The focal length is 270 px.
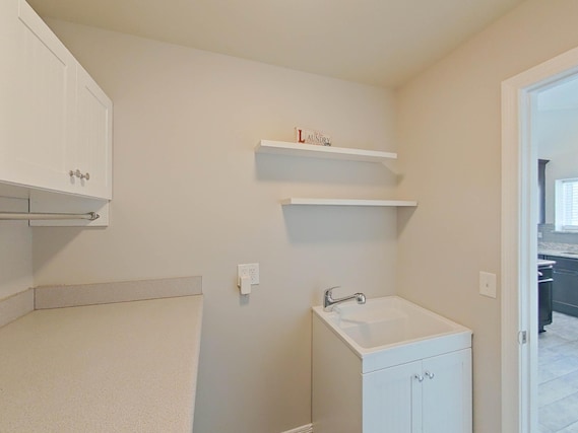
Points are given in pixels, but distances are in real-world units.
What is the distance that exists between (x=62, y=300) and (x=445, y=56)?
8.40ft

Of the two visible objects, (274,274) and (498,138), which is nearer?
(498,138)

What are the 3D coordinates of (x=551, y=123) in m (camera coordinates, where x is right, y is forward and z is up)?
(3.87, 3.92, 1.38)

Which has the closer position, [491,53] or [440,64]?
[491,53]

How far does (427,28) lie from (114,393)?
6.62 feet

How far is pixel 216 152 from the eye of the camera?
1.65 m

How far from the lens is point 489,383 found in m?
1.40

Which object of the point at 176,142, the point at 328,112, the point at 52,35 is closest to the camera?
the point at 52,35

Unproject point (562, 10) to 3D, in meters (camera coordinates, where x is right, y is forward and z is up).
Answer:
(1.12, 1.09, 0.85)

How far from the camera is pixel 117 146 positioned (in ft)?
4.88

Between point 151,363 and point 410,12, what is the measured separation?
1857 mm

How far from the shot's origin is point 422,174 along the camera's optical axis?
1.83 meters

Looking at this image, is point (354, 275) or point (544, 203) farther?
point (544, 203)

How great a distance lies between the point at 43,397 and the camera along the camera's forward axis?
73 centimetres

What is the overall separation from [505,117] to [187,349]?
1739 millimetres

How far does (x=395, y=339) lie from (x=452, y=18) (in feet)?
6.22

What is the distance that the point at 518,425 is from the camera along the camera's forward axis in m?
1.27

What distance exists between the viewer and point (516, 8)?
49.0 inches

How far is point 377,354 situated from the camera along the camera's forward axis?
128cm

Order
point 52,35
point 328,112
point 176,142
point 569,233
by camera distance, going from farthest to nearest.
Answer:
point 569,233, point 328,112, point 176,142, point 52,35

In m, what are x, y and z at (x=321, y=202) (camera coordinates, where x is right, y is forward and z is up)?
(0.20, 1.65, 0.09)

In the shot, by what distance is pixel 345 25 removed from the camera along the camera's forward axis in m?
1.40

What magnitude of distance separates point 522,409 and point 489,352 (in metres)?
0.25
